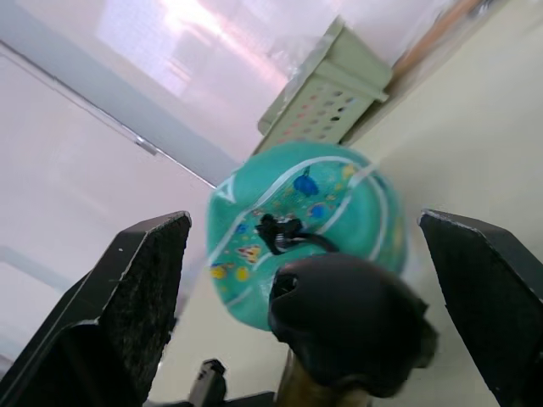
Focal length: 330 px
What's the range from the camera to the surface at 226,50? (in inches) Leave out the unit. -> 31.9
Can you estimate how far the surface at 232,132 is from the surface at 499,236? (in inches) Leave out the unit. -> 36.4
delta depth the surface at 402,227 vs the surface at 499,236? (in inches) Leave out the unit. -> 6.5
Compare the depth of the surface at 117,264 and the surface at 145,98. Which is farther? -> surface at 145,98
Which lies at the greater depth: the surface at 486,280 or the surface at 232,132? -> surface at 232,132
